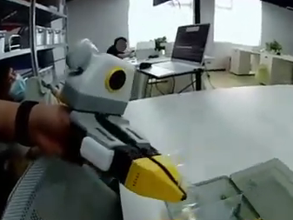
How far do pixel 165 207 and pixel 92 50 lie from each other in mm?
272

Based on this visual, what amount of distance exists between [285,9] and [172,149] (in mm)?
6443

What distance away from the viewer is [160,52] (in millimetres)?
2826

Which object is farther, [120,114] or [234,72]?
[234,72]

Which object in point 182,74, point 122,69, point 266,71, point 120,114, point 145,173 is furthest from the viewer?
point 266,71

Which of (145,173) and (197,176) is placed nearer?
(145,173)

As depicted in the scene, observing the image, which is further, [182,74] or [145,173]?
[182,74]

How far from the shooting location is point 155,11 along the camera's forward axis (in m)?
3.99

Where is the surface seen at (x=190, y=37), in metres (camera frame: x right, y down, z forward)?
(0.224, -0.426, 0.995)

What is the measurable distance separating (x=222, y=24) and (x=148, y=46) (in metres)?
2.72

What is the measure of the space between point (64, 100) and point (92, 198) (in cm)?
18.1

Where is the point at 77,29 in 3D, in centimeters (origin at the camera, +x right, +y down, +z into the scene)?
(-182.5, -195.2, 398.6)

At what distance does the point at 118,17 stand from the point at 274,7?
14.769ft

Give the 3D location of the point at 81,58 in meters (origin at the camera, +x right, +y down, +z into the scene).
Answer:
(-0.072, -0.056, 0.186)

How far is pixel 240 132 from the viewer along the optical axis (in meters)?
0.48

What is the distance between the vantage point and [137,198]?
12.81 inches

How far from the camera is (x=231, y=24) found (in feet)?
14.12

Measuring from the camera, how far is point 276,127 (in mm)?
479

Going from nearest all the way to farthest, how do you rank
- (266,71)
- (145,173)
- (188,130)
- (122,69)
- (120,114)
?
(145,173), (122,69), (120,114), (188,130), (266,71)

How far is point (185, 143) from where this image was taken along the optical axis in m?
0.47

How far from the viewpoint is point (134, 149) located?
0.16 m

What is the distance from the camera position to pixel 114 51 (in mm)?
3535

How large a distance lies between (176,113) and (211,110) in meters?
0.13
